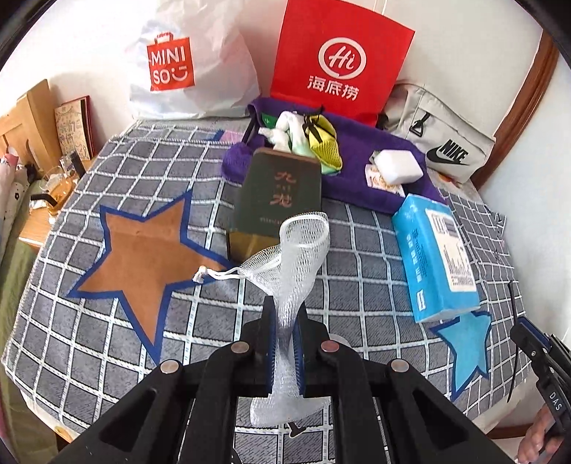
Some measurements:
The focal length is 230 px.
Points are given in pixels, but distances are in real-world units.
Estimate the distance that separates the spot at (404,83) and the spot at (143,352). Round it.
24 in

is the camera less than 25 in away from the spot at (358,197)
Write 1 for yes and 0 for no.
1

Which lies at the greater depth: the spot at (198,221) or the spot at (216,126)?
The spot at (216,126)

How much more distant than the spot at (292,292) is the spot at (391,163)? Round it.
7 in

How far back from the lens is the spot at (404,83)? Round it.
14 in

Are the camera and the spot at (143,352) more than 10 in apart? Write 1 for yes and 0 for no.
0

